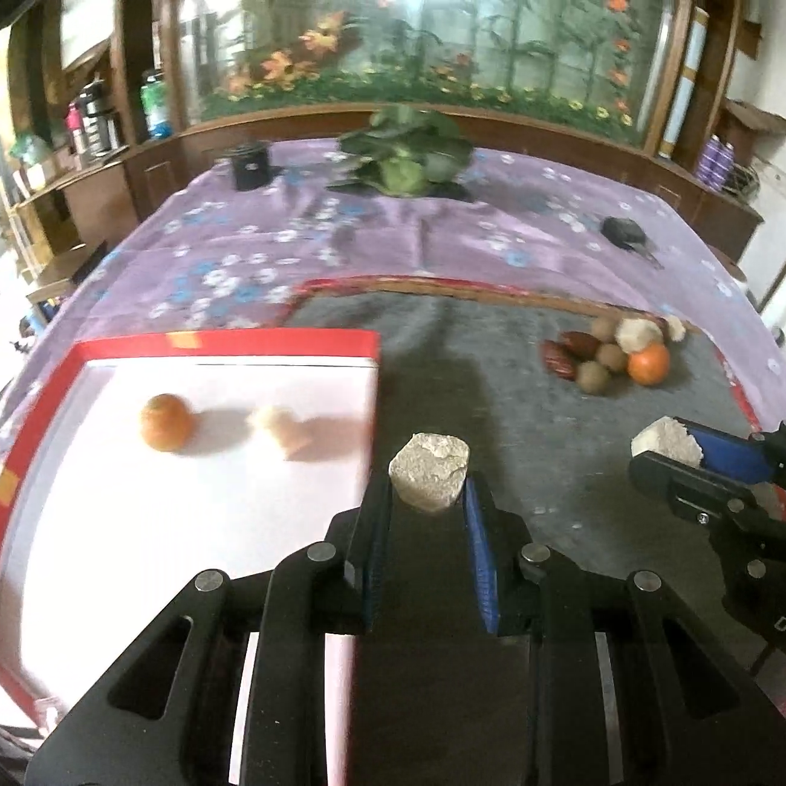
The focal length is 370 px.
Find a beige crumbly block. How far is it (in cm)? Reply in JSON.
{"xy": [428, 471], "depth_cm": 11.8}
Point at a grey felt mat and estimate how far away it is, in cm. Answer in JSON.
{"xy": [490, 388], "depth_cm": 23.1}
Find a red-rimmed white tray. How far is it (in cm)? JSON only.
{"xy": [334, 344], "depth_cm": 21.5}
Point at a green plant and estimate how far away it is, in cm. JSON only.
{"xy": [406, 158], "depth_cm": 35.7}
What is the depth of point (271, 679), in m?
0.043
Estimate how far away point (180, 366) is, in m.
0.220
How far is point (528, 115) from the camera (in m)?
1.017
